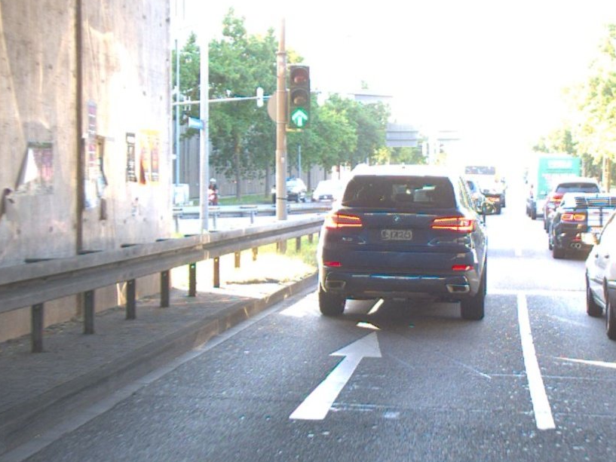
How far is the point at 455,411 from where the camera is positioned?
28.0 ft

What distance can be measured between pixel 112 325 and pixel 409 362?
121 inches

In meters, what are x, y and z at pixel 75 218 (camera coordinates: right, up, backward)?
(-2.40, 0.12, -12.59)

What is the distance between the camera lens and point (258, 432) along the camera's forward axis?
25.5ft

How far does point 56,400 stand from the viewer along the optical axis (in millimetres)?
7876

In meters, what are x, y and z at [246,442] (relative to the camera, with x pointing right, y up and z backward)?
(-0.37, -1.22, -7.45)

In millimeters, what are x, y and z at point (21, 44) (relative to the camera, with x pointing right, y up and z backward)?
(-2581, 1599, -10899)

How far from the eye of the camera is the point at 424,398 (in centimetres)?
902

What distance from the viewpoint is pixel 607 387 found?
972cm

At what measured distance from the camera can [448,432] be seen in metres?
7.86

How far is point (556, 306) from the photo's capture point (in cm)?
1611

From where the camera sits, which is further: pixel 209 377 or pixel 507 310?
pixel 507 310

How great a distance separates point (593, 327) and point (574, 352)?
2238 millimetres

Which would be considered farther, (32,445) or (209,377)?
(209,377)

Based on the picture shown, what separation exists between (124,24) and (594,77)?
5765 centimetres

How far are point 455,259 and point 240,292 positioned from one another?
11.5 feet

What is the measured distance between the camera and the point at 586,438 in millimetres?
7696

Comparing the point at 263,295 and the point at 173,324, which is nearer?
the point at 173,324

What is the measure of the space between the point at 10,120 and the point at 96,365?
97.1 inches

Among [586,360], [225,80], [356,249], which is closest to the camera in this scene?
[586,360]

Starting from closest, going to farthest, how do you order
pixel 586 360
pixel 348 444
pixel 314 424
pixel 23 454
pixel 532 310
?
pixel 23 454 → pixel 348 444 → pixel 314 424 → pixel 586 360 → pixel 532 310

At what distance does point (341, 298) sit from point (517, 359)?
3.59 meters

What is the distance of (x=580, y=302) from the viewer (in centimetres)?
1668
